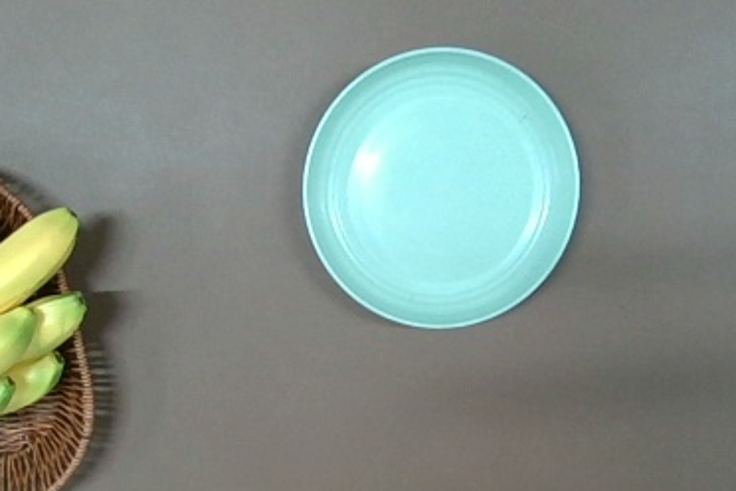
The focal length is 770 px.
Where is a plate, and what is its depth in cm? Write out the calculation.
Location: (440, 177)
Endpoints: (441, 48), (441, 327)
Size in the image = 327 - 48 = 279 px
Real size ≈ 19.8 cm
Depth = focal length × real size / size in the image = 770 × 19.8 / 279 = 54.6 cm
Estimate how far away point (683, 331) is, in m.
0.596
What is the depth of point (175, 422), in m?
0.621
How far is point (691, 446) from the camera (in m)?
0.616
